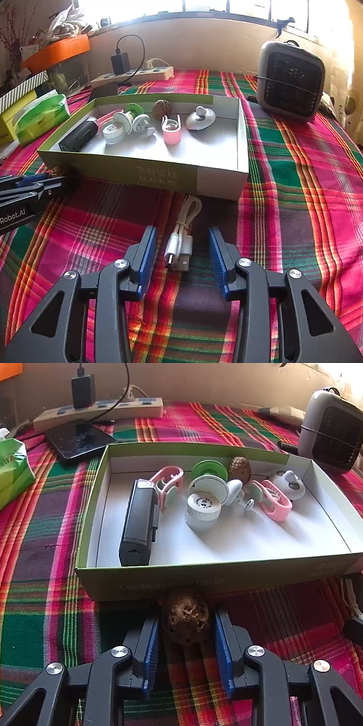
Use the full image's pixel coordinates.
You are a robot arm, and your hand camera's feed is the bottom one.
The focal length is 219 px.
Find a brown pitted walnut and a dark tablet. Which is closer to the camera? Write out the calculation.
Brown pitted walnut: pixel (186, 618), depth ~ 10.3 cm
Dark tablet: pixel (80, 438), depth ~ 24.8 cm
Depths: 10.3 < 24.8
Closer: brown pitted walnut
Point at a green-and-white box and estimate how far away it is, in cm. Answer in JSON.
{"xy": [222, 583], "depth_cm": 12.5}
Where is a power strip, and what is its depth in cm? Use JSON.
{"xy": [102, 409], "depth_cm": 30.5}
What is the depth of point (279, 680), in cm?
6.1
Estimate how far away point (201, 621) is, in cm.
10.5
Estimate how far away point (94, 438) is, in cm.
24.7
